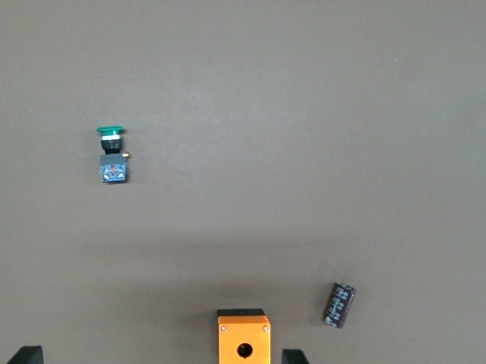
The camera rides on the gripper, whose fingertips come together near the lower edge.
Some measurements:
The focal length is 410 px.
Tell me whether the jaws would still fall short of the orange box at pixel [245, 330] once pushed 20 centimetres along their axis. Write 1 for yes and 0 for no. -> 1
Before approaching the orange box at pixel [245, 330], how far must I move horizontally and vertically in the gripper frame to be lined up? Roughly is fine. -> right by 3 inches / down by 6 inches
